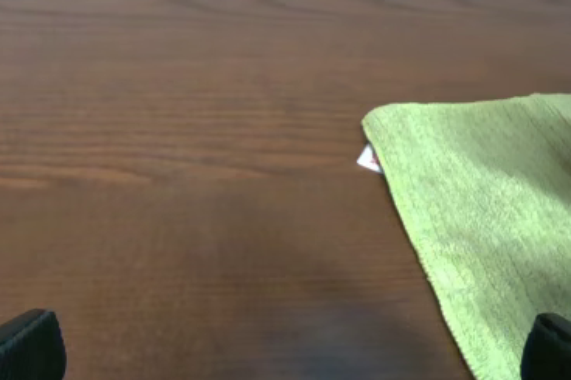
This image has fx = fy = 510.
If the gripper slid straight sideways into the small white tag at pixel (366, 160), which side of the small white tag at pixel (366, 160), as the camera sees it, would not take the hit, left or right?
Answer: right
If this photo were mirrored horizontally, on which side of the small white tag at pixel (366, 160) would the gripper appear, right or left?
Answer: right
